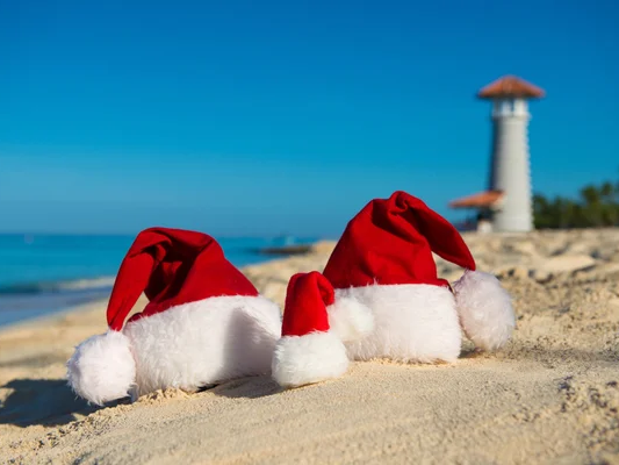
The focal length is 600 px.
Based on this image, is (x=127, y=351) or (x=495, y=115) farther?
(x=495, y=115)

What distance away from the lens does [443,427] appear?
5.25 feet

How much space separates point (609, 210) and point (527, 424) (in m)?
27.7

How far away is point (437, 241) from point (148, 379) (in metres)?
1.36

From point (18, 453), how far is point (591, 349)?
2.32 metres

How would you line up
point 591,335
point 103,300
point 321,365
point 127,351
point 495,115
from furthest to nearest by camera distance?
1. point 495,115
2. point 103,300
3. point 591,335
4. point 127,351
5. point 321,365

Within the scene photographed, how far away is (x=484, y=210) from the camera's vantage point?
24390 mm

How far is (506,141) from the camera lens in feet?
78.2

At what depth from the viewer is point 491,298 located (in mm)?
2547

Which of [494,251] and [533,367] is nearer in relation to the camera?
[533,367]

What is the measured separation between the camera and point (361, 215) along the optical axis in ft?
8.60

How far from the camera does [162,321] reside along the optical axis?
243 cm

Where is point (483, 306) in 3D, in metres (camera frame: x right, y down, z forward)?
(0.73, 0.31, 2.53)

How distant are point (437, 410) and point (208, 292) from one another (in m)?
1.14

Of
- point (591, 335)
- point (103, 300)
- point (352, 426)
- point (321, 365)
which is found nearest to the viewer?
point (352, 426)

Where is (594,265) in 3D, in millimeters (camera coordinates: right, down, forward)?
(2810, 327, 5960)

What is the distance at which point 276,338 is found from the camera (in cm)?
246

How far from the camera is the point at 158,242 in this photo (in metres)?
2.64

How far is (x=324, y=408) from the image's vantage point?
1831 mm

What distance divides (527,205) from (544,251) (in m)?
15.7

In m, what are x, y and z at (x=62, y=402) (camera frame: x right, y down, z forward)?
(-1.35, 0.93, 3.25)

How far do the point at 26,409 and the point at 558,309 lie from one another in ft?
9.90
